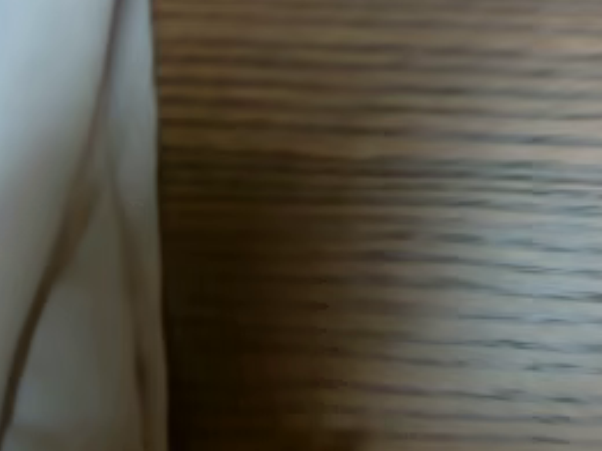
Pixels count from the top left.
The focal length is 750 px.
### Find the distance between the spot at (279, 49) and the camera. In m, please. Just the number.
0.128

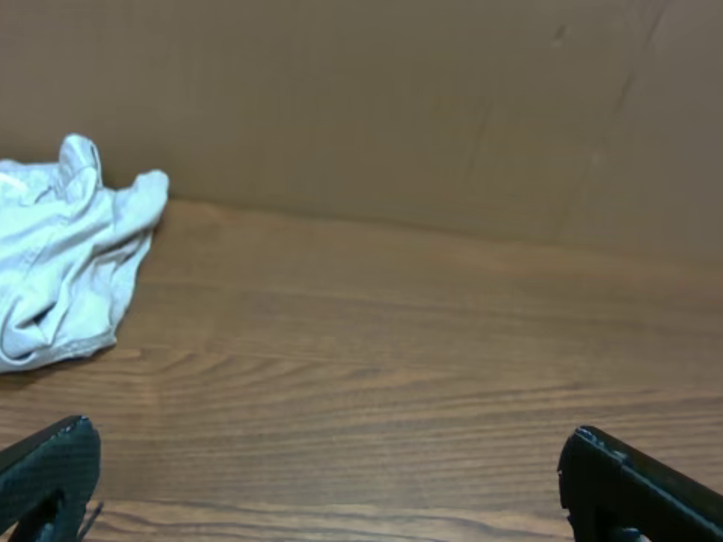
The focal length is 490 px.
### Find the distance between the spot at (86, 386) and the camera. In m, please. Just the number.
0.327

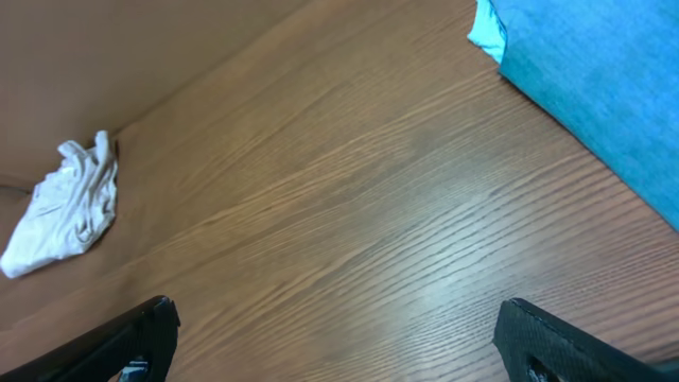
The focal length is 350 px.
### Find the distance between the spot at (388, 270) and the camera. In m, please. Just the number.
0.428

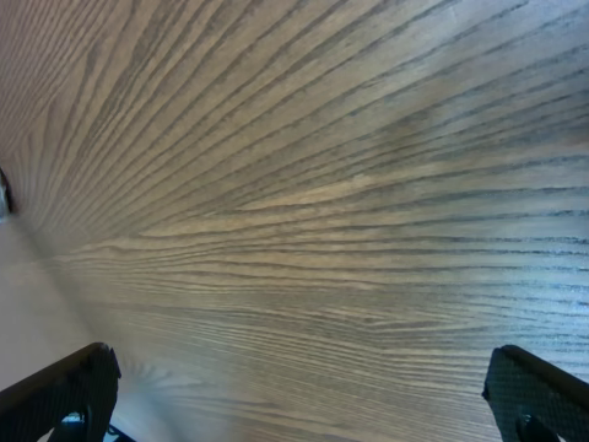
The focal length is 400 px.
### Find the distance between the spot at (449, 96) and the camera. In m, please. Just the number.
0.127

